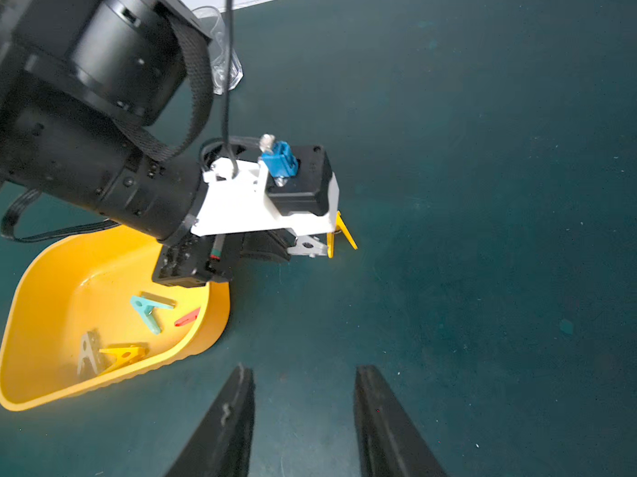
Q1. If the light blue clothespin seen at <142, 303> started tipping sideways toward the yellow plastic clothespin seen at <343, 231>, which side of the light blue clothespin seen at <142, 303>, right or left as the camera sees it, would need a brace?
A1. right

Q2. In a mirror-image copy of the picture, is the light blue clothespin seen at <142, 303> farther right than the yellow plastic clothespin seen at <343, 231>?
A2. yes

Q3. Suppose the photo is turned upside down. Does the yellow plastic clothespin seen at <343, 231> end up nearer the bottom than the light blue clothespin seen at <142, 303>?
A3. yes

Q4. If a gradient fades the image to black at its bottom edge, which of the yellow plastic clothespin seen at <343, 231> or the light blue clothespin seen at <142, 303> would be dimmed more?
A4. the light blue clothespin

